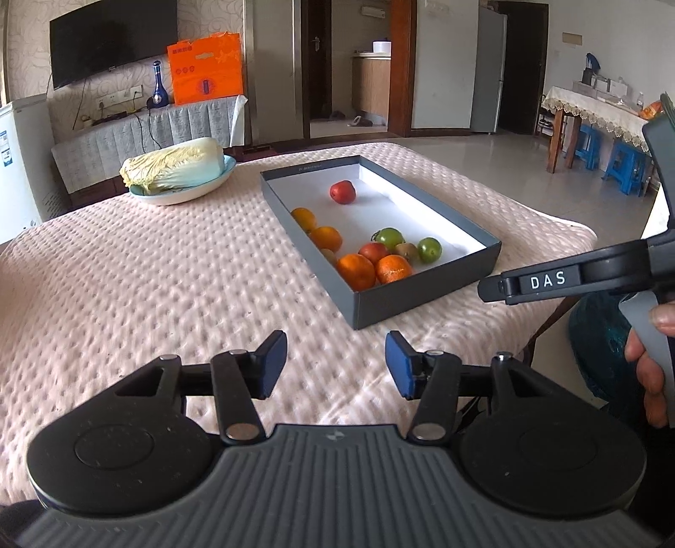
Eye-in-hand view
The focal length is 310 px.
The camera sees the spot at (296, 90) at a depth of 203.9cm.
The depth of the spot at (436, 321) is 26.1cm.
In this image, the depth of the spot at (116, 362) is roughly 21.8cm.
The real-world distance between the spot at (337, 17) and the spot at (488, 184) is approximately 263.9cm.
The spot at (184, 165) is at a depth of 46.5cm.
